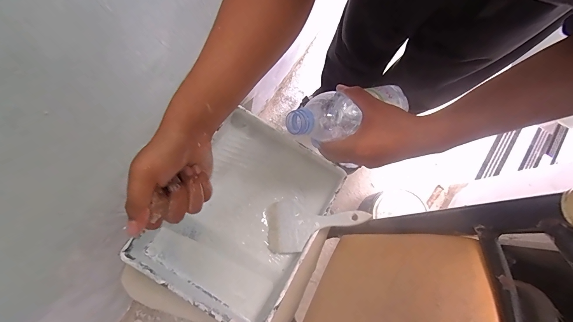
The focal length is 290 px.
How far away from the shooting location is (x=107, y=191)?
485mm

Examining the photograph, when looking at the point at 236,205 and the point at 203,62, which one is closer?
the point at 203,62

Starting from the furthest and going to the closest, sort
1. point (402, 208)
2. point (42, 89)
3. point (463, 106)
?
point (402, 208) > point (463, 106) > point (42, 89)

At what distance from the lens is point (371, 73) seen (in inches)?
38.42

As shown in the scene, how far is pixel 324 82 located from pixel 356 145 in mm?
790

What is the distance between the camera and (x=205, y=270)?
581 mm

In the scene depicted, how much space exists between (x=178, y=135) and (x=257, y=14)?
0.515 feet

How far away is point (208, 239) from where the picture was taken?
600mm

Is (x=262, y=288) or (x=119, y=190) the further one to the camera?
(x=262, y=288)

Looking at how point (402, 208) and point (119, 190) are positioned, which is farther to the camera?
point (402, 208)

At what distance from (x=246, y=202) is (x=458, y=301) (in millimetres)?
402

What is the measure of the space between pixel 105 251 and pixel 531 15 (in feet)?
2.889

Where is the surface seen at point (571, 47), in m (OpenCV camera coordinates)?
(0.307, -0.122, 0.315)

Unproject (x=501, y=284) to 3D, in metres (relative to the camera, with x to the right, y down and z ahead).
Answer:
(0.189, 0.109, 0.258)

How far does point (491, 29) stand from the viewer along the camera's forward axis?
0.491 meters

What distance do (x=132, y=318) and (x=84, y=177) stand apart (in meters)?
0.848

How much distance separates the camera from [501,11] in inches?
18.13

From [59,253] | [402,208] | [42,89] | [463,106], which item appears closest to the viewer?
[42,89]

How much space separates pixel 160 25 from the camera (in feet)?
1.274

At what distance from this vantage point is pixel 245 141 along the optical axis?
0.618 metres

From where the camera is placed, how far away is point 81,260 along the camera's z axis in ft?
1.783

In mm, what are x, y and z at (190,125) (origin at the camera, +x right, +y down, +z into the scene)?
(-104, -39, 317)

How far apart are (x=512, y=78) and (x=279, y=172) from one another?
1.343ft
